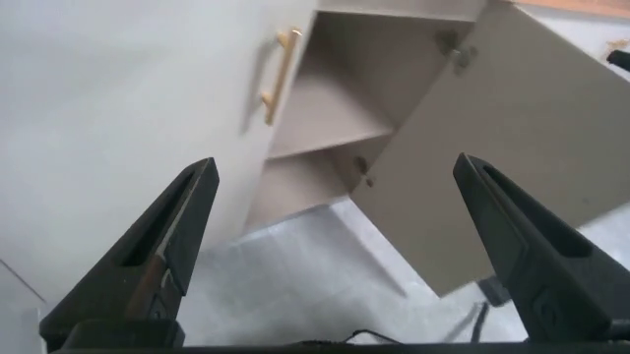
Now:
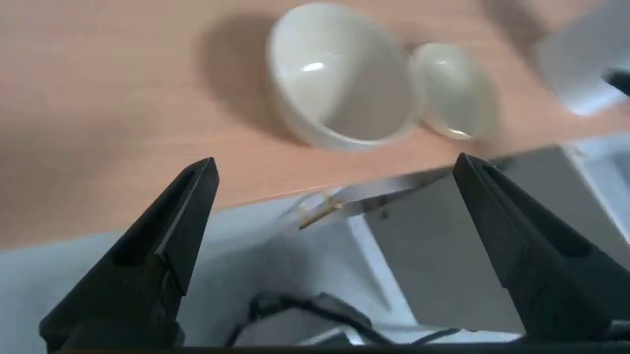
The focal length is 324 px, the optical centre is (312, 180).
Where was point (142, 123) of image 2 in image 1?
out of view
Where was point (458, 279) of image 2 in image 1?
[464, 213]
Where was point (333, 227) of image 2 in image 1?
[322, 219]
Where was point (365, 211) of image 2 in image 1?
[349, 191]
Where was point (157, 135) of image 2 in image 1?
out of view
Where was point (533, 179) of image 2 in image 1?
[498, 52]
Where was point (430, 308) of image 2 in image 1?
[447, 267]
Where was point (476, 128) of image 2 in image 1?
out of view
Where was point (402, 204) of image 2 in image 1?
[384, 156]
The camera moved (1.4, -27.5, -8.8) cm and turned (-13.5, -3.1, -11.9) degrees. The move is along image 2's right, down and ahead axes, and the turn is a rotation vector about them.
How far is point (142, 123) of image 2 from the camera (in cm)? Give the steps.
Match in image 1: out of view, so can't triangulate
Depth by eye ≈ 24.4 cm
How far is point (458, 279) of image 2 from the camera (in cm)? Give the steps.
Match in image 1: (464, 213)
Lens distortion: small
Corrected for the turn = (464, 213) rotated by (13.5, 3.1, 11.9) degrees = (482, 170)
Shift in y = 170 - 279 = -109 px
Pixels from centre = 170 - 180 = -10 px
Depth = (focal length × move down - pixels from centre × move ahead) / shift = (324 × (-27.5) - (-10) × (-8.8)) / (-109) = (-8910 - 88) / (-109) = -8998 / (-109) = 82.6 cm
